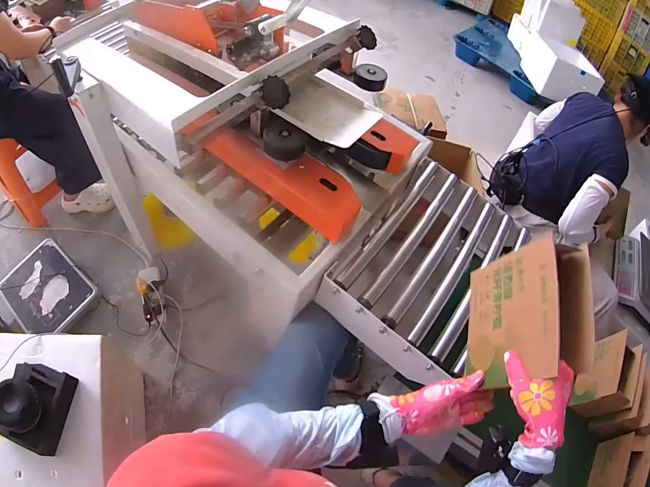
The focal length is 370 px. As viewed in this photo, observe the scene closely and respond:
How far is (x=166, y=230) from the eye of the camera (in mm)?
1053

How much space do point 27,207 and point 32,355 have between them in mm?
723

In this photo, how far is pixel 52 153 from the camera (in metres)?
0.920

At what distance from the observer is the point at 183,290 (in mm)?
1156

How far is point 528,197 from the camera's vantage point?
1.084 m

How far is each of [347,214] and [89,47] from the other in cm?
67.3

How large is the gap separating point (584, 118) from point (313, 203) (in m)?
1.011

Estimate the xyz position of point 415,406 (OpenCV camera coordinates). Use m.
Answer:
(0.129, 0.214, 0.449)

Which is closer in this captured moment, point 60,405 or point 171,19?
point 60,405

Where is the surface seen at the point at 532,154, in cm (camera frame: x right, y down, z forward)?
(73.0, -27.7, 109.8)

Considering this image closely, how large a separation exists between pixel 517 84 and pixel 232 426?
7.852 feet

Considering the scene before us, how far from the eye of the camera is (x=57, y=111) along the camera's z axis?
0.816 meters

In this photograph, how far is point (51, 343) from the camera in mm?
637

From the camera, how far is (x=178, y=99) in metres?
0.531

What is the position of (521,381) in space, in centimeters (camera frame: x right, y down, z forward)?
(24.6, 16.6, 38.0)

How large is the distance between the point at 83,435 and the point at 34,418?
0.120 m

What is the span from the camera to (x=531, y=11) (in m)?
1.844

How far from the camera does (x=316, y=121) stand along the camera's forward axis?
2.109 ft

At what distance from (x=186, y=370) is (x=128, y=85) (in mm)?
824
